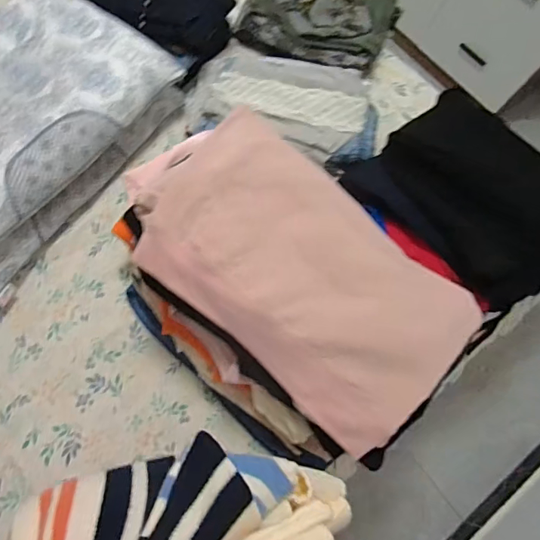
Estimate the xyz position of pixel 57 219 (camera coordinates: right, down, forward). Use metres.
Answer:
(-0.425, -0.102, 0.856)

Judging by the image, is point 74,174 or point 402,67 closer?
point 74,174

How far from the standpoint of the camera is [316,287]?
0.639 m

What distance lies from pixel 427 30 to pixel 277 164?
4.491 ft

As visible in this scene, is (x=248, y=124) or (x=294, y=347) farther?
(x=248, y=124)

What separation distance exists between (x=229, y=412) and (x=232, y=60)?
29.41 inches

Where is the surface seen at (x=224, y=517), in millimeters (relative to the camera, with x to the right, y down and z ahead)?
(-42, 209, 404)

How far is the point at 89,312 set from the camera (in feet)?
2.840

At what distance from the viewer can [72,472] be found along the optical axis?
2.476 feet

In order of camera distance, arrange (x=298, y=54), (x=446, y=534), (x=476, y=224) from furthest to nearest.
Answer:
1. (x=446, y=534)
2. (x=298, y=54)
3. (x=476, y=224)

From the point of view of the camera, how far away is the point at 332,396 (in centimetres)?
62.5

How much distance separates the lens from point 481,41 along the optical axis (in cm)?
161.4

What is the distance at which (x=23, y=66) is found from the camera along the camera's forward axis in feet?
2.735

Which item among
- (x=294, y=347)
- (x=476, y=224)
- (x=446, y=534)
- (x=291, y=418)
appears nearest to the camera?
(x=294, y=347)

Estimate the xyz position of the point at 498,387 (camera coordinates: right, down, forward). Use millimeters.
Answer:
(663, 341, 1488)

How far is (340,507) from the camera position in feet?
1.773

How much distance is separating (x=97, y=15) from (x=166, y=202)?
517mm

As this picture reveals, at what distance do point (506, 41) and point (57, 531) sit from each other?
1.789m

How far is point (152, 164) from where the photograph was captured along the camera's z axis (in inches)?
28.71

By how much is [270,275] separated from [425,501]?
105.5cm

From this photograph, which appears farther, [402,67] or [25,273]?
[402,67]

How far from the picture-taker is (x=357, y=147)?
960 millimetres

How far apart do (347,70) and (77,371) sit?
82.2cm
